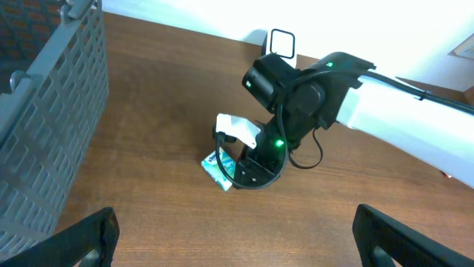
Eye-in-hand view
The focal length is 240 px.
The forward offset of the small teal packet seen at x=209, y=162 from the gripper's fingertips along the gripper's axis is 33.7 centimeters.
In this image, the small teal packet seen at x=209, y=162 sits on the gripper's left.
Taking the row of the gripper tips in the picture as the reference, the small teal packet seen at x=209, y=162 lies above it.
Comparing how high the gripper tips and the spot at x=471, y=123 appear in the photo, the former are lower.
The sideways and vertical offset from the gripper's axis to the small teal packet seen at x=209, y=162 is 5.6 centimeters to the left and 19.2 centimeters down.
